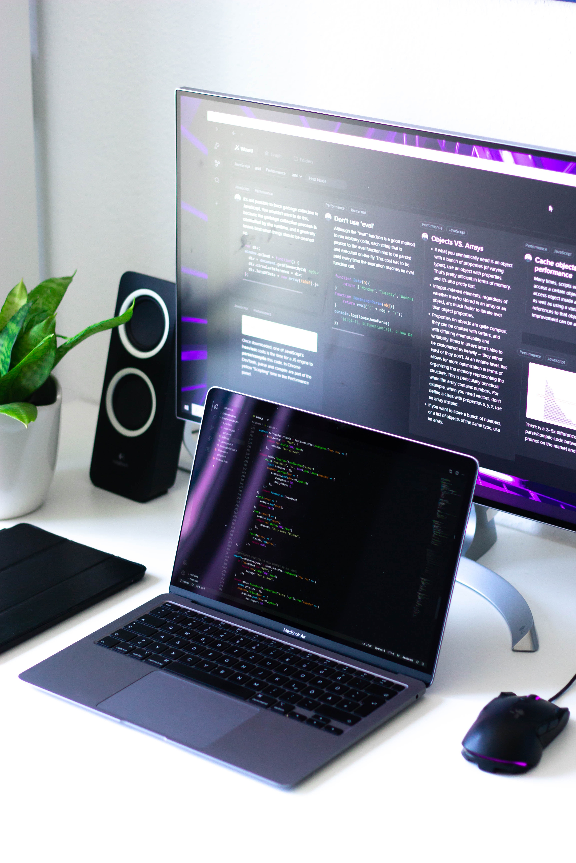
- Let me know the length of the speaker driver cone at column 130, row 402.
- around 69 millimeters
- Let's figure out how wide the computer mouse at column 513, row 733 is.
- around 57 millimeters
- Measure the width of the laptop at column 286, row 595 from the image.
- around 319 millimeters
- How far off is the laptop at column 286, row 595 from whoever took this picture?
- around 1181 millimeters
- distance from camera to the speaker driver cone at column 130, row 402?
- around 1438 millimeters
- Compare the depth of the computer mouse at column 513, row 733 and the monitor stand. Which is farther?
- the monitor stand
- Can you estimate how long the laptop keyboard key at column 210, row 680 is?
- around 85 millimeters
